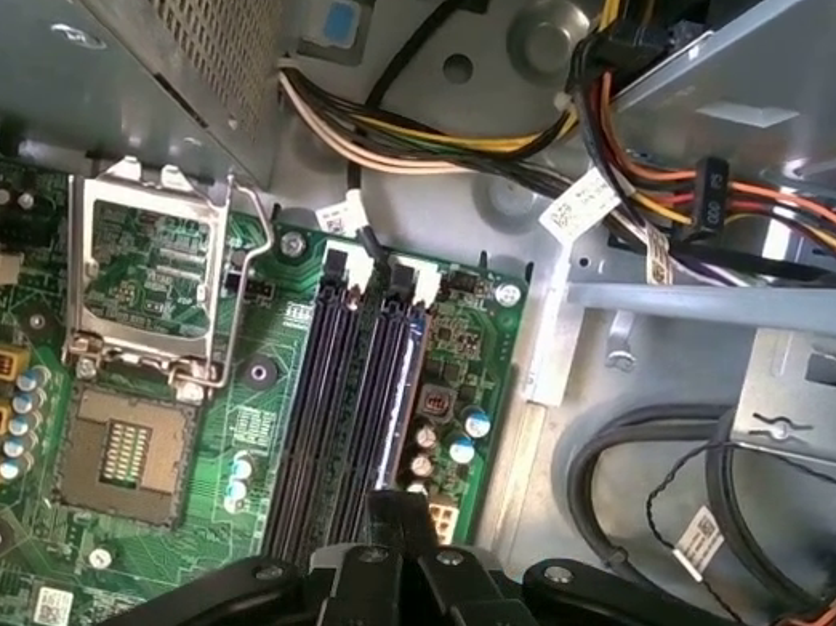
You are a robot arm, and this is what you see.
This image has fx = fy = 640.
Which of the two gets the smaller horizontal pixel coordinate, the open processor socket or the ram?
the open processor socket

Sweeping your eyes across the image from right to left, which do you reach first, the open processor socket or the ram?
the ram

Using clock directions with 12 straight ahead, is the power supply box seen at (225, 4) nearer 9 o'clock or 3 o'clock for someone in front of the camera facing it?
3 o'clock

